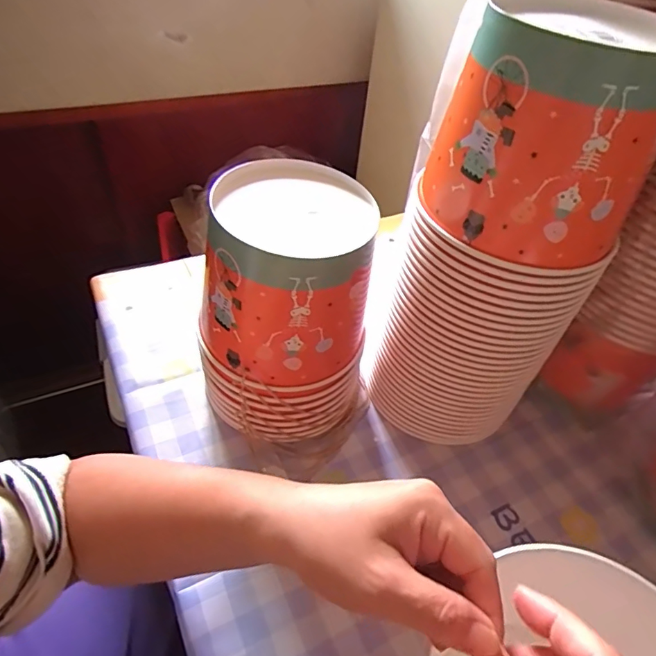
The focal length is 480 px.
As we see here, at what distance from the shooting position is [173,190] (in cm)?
103.1

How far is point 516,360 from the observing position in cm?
44.4

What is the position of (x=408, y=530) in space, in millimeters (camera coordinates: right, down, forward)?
(38, 96, 228)

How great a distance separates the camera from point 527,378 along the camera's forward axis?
0.459 metres

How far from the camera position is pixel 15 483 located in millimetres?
293

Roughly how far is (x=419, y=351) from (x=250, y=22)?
905 millimetres

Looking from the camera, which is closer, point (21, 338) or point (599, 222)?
point (599, 222)

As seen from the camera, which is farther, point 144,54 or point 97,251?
point 97,251

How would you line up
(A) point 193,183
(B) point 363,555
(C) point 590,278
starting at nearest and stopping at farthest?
(B) point 363,555
(C) point 590,278
(A) point 193,183

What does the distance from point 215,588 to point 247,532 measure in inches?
6.57

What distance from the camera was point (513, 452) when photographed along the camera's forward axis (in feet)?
1.635

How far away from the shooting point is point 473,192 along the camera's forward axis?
1.074 feet

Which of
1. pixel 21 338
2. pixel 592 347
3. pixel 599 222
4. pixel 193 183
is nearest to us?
pixel 599 222

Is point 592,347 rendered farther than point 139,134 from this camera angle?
No

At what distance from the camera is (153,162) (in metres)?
0.967

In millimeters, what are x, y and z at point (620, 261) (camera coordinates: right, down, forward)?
(237, -54, 389)

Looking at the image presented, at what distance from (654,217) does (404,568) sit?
0.312 m

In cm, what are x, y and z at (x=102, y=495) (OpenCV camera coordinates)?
(-14.4, 10.7, 30.8)

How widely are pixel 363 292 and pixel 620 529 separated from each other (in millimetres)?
337

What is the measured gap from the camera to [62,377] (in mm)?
1234

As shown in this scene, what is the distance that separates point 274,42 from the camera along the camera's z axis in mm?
1095

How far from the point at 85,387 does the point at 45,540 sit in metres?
1.104

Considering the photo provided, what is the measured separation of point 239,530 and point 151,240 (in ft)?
3.149
